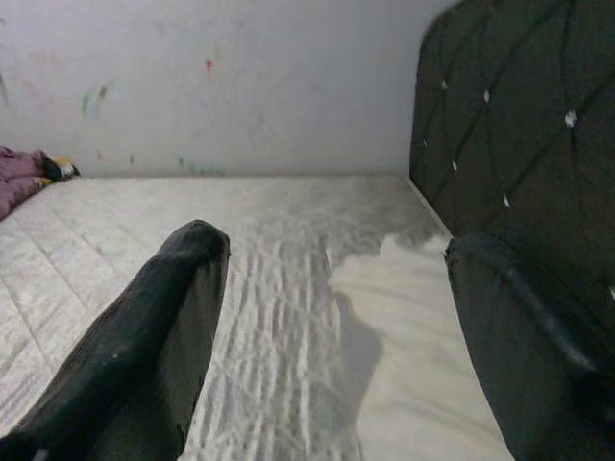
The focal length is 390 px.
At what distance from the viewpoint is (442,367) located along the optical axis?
429 millimetres

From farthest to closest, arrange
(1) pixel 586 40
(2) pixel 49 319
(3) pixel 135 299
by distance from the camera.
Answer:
(2) pixel 49 319 → (1) pixel 586 40 → (3) pixel 135 299

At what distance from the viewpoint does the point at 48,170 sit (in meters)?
1.41

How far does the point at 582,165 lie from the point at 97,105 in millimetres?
1474

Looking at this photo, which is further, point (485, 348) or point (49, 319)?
point (49, 319)

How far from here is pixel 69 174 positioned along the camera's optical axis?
1.48 m

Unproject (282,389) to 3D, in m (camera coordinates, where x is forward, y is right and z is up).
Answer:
(0.593, -0.039, -0.248)

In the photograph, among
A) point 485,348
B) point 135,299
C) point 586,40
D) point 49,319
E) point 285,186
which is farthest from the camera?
point 285,186

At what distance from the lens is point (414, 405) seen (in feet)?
1.33

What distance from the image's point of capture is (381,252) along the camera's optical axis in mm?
686

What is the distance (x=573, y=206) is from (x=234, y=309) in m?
0.59

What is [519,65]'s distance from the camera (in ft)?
2.29

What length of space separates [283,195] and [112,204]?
0.55 m

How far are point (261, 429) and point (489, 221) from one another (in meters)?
0.60

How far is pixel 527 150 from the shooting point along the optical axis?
0.68 meters

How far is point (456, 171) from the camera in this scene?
3.205ft

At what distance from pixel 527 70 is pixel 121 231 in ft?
3.34

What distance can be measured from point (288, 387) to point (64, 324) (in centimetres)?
45.6

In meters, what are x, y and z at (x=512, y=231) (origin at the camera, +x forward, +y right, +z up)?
(0.731, 0.382, -0.011)

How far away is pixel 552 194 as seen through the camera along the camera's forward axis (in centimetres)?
61.2

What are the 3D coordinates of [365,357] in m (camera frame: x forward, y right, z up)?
(0.500, 0.073, -0.168)

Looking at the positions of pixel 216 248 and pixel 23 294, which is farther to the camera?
pixel 23 294

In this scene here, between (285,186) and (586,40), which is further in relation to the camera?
(285,186)
